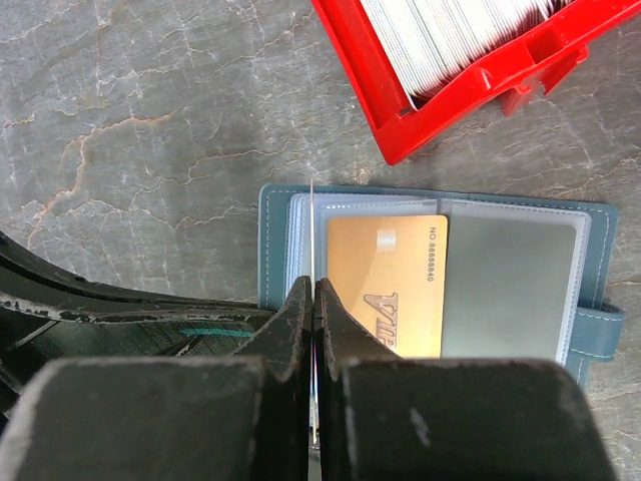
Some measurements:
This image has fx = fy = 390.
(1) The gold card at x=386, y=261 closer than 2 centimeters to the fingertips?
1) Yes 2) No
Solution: 2
